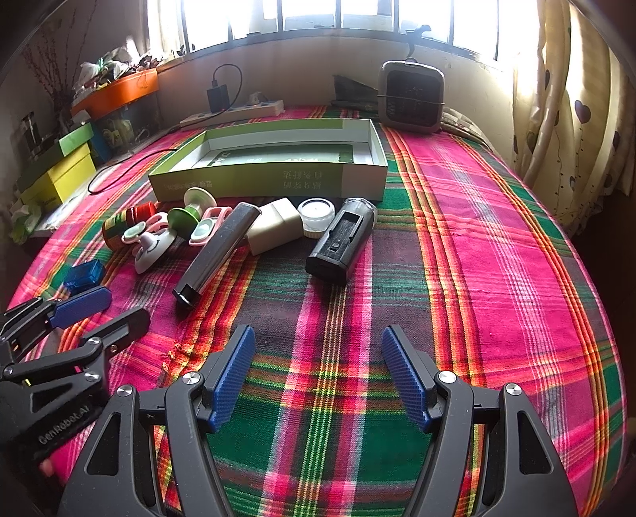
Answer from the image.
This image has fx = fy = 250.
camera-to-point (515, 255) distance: 6.3 in.
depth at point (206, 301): 5.6 in.
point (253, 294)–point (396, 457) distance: 4.7 in.
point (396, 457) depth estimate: 3.2 in.
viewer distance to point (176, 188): 8.5 in.
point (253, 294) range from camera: 5.7 in.
